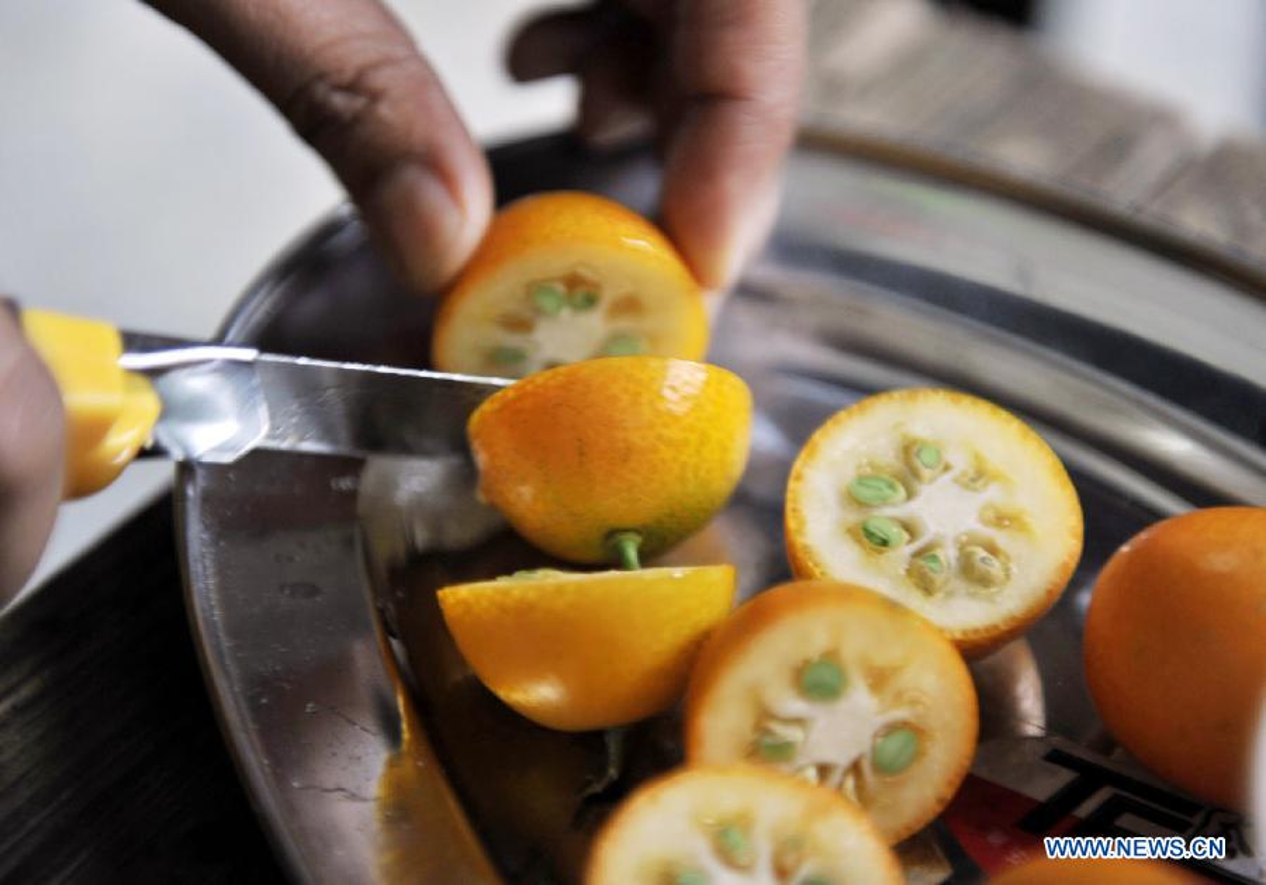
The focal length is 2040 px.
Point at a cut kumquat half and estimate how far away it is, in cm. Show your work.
Pixel: (737, 835)
Edges: (599, 832), (889, 849)
Apparent span = sqrt((889 - 599)**2 + (849 - 832)**2) = 290 px
Physical span ~ 3.3 cm
Depth = focal length * physical span / apparent span = 2040 * 3.3 / 290 = 23.2 cm
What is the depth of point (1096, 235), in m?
0.339
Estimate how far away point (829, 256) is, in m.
0.348
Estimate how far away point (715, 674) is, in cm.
24.6
